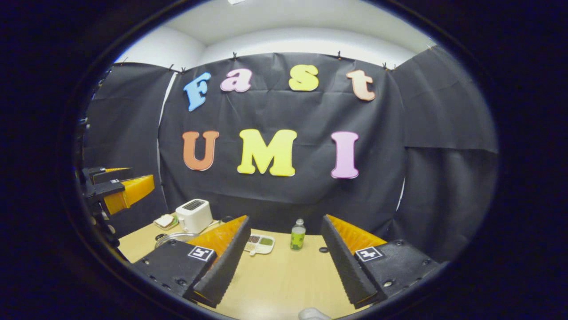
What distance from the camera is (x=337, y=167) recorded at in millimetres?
801

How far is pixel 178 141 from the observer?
33.01 inches

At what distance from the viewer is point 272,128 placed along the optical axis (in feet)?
2.771

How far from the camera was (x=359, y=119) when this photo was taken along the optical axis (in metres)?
0.779

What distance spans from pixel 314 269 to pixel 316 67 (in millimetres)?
1336

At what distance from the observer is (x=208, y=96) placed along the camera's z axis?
0.820 meters

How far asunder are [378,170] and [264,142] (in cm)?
75.4

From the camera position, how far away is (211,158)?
82.3 centimetres

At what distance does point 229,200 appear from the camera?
2.758 feet

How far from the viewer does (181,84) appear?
0.805 m

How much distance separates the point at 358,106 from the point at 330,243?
0.953 m

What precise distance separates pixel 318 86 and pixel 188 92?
101.4 cm

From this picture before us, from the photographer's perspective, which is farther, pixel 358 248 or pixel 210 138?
pixel 210 138

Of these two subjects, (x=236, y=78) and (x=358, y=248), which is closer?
(x=358, y=248)

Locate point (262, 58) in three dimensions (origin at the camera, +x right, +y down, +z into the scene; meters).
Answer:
(-0.178, -0.907, 0.795)

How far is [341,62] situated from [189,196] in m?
1.613

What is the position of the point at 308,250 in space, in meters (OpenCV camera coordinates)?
(0.114, 0.481, 0.572)

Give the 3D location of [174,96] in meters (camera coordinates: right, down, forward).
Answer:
(-0.949, -0.651, 0.806)

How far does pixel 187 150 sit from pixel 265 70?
850mm

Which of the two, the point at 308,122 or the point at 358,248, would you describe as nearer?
the point at 358,248

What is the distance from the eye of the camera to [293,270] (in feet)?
1.410
